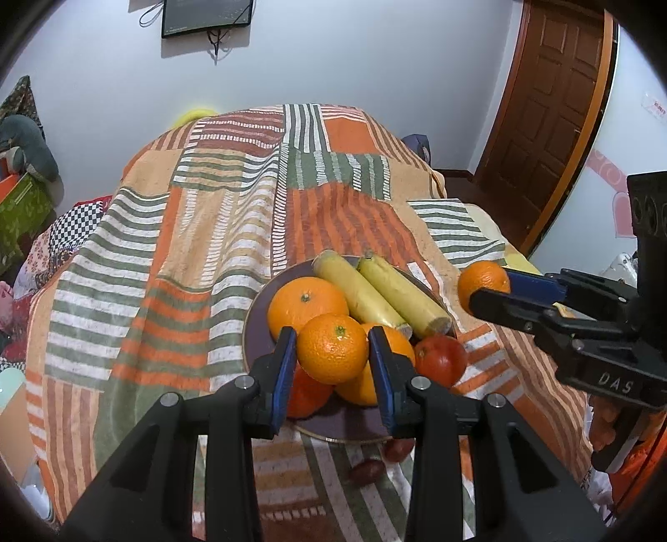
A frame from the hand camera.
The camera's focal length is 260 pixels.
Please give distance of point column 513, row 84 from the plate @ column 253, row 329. Roughly 91.7 inches
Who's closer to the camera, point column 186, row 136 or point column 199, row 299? Point column 199, row 299
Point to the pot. I don't see the pot anywhere in the frame.
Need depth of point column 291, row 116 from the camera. Roughly 21.1 inches
